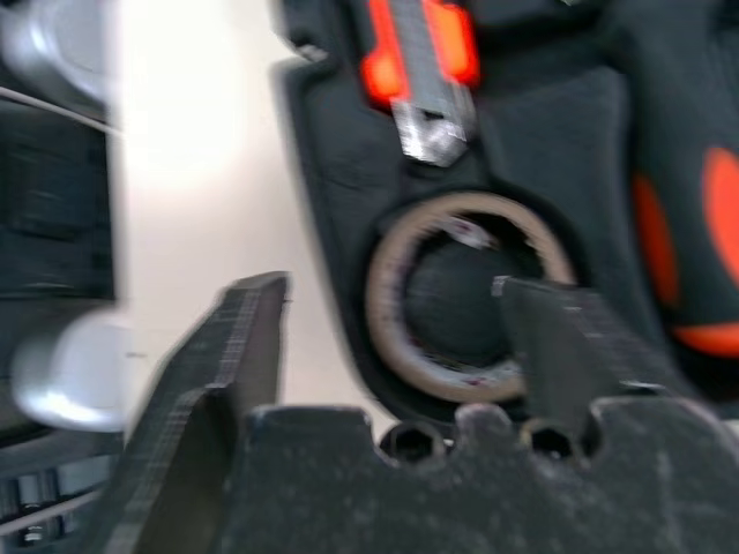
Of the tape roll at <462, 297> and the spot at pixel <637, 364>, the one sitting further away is the tape roll at <462, 297>.
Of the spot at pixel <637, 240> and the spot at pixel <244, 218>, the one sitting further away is the spot at pixel <244, 218>.
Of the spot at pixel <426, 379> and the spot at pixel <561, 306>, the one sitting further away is the spot at pixel <426, 379>.
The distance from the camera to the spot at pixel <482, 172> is 116mm.
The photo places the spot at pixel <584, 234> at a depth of 108mm.
